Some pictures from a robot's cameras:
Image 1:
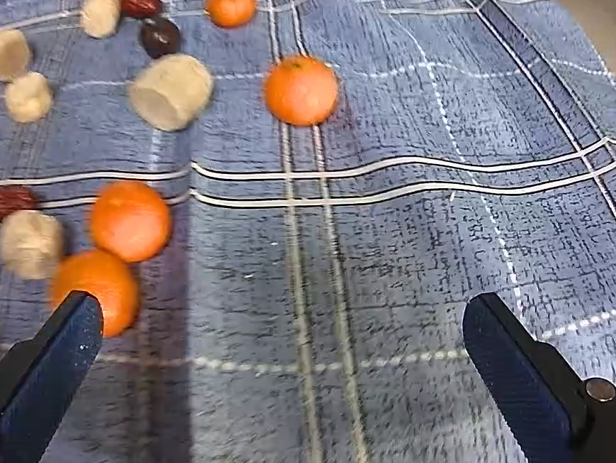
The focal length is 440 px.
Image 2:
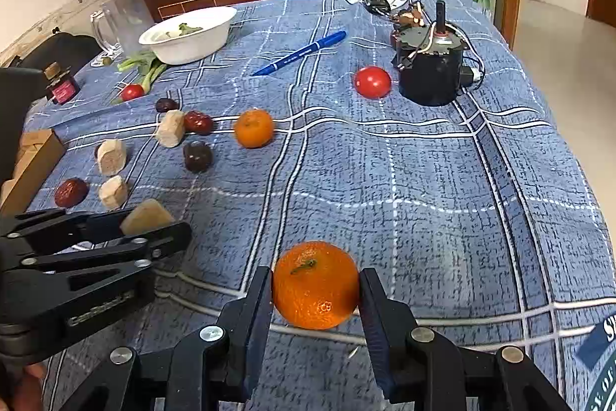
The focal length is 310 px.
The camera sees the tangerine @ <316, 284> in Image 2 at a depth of 10.5 cm.
